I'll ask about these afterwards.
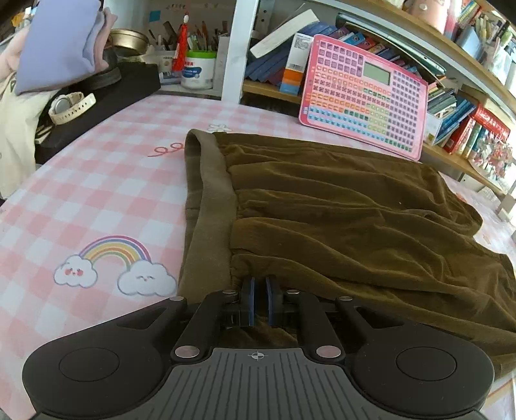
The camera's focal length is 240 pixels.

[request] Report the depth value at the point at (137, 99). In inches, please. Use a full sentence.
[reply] The distance between the camera and the point at (137, 99) comes out to 16.4 in.
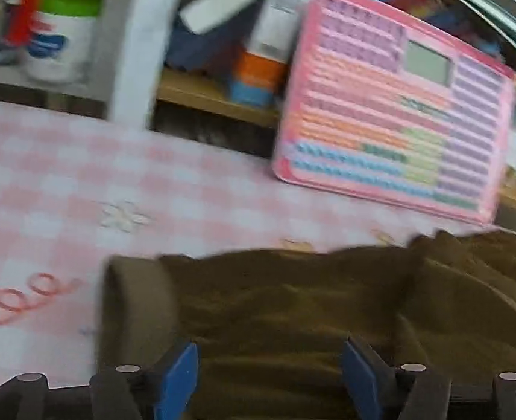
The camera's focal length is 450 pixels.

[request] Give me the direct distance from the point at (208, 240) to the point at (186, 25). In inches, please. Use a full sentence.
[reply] In the real scene, the point at (208, 240) and the point at (186, 25) are separated by 7.9 in, point to point.
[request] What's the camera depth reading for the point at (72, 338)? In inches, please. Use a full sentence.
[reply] Measured from the camera, the point at (72, 338) is 8.6 in away.
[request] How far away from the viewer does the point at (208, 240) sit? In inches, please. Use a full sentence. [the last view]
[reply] The depth of the point at (208, 240) is 12.9 in.
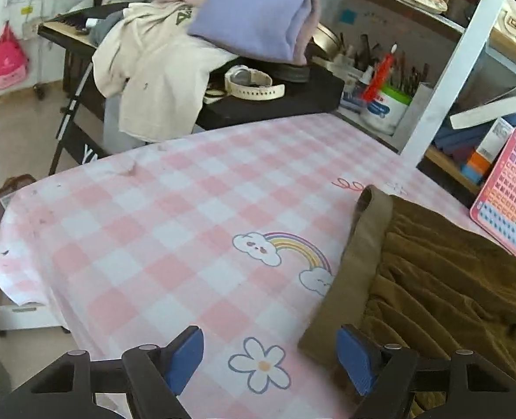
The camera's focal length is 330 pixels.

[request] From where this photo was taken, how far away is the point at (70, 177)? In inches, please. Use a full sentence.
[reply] In camera coordinates, the point at (70, 177) has a depth of 10.3 in.
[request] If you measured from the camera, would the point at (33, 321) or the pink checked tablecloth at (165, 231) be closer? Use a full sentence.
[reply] Looking at the point at (33, 321) and the pink checked tablecloth at (165, 231), the camera sits closer to the pink checked tablecloth at (165, 231).
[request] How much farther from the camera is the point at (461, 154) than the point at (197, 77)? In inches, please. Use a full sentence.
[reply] Relative to the point at (197, 77), the point at (461, 154) is further back by 5.1 in.
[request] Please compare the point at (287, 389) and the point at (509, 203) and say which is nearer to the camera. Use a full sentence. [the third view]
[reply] Between the point at (509, 203) and the point at (287, 389), the nearer to the camera turns out to be the point at (287, 389).
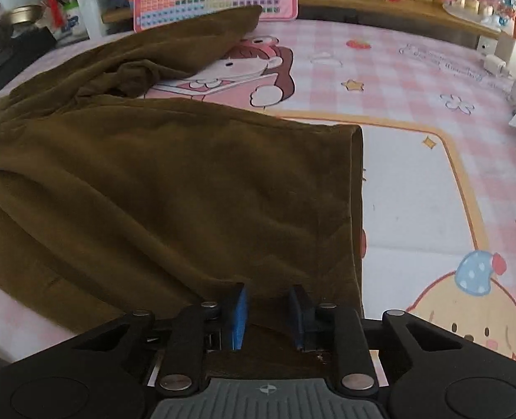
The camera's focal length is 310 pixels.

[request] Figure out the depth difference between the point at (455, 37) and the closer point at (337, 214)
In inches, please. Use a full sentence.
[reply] From the camera, the point at (455, 37) is more distant than the point at (337, 214) by 14.5 in.
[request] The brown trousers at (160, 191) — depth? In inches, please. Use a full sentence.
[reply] In camera coordinates, the brown trousers at (160, 191) have a depth of 8.3 in.
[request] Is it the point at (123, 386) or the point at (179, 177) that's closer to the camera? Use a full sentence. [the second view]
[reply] Of the point at (123, 386) and the point at (179, 177), the shallower in depth is the point at (123, 386).
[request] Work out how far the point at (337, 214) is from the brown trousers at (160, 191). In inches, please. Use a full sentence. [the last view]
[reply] Measured point to point, the point at (337, 214) and the brown trousers at (160, 191) are 4.7 in apart.
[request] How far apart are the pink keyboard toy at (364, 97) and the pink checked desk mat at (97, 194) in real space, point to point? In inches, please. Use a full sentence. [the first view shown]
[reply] Going straight from the pink keyboard toy at (364, 97) to the pink checked desk mat at (97, 194) covers 19.8 in.
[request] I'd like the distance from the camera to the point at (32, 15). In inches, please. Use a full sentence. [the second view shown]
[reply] Measured from the camera, the point at (32, 15) is 15.4 in away.
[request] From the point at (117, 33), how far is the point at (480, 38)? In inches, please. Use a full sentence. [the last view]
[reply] Measured point to point, the point at (117, 33) and the point at (480, 38) are 36.1 in apart.
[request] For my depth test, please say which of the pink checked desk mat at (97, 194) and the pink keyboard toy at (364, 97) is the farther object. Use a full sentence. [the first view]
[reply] When the pink checked desk mat at (97, 194) and the pink keyboard toy at (364, 97) are compared by camera distance, the farther is the pink keyboard toy.
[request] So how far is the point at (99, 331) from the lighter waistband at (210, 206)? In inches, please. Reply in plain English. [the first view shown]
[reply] Straight-line distance, the point at (99, 331) to the lighter waistband at (210, 206): 5.4 in.
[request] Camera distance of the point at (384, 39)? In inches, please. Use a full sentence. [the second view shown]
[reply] Measured from the camera, the point at (384, 39) is 17.6 in away.
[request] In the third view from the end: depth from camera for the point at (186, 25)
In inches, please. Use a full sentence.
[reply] The image puts the point at (186, 25) at a depth of 15.1 in.
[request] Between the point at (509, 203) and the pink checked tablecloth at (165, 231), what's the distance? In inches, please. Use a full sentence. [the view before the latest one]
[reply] The vector from the point at (509, 203) to the pink checked tablecloth at (165, 231) has a length of 22.3 in.
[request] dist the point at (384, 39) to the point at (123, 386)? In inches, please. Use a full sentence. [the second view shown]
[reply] As the crow flies, the point at (384, 39) to the point at (123, 386) is 17.8 in.
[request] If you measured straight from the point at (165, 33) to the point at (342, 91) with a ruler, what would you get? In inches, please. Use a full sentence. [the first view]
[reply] Measured point to point, the point at (165, 33) and the point at (342, 91) are 21.1 in apart.
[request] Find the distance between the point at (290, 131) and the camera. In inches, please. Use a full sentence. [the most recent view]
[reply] The distance between the lens and the point at (290, 131) is 9.4 in.
